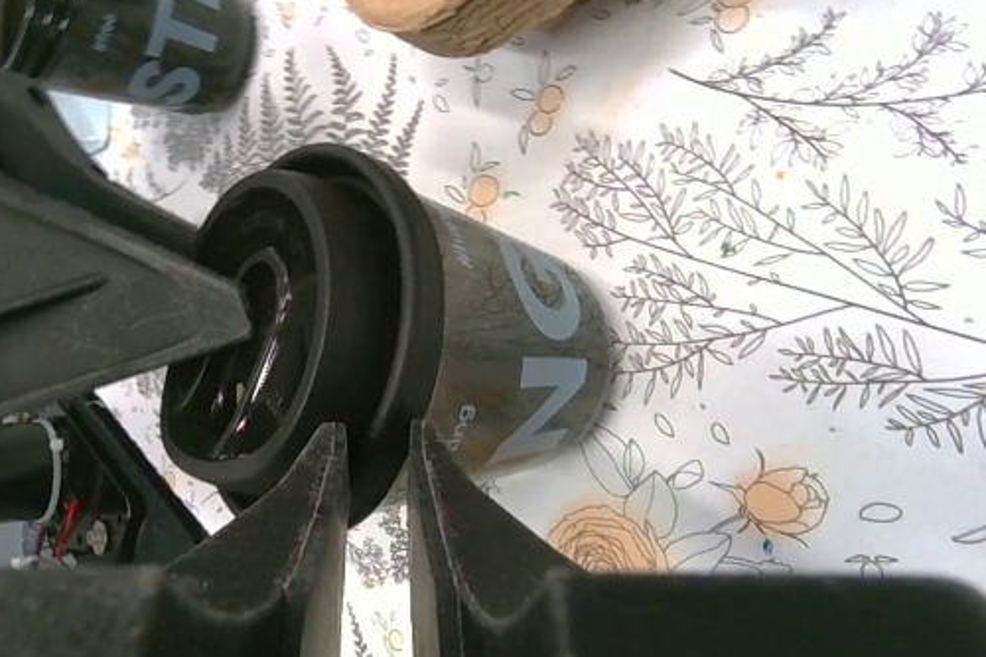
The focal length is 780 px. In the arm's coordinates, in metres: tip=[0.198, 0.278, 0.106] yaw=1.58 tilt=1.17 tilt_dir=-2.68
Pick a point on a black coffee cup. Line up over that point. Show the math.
Black coffee cup: at (91, 8)
Spot straight below the gripper: (477, 438)
Offset right in the picture ≈ -0.185 m
Offset up in the picture ≈ 0.169 m
Picture right, in the arm's axes = (cos(yaw), sin(yaw)) = (cos(1.58), sin(1.58)) = (-0.009, 1.000)
Picture up, in the arm's axes = (-sin(yaw), cos(yaw)) = (-1.000, -0.009)
Move = offset right × picture right + offset up × picture up = -0.185 × (-0.009, 1.000) + 0.169 × (-1.000, -0.009) = (-0.167, -0.187) m
Goal = tip + move = (0.198, 0.278) + (-0.167, -0.187) = (0.031, 0.091) m
Distance to move = √((-0.167)² + (-0.187)²) = 0.251 m
Already lined up (within 0.02 m)? 0.251 ≥ 0.02, so no
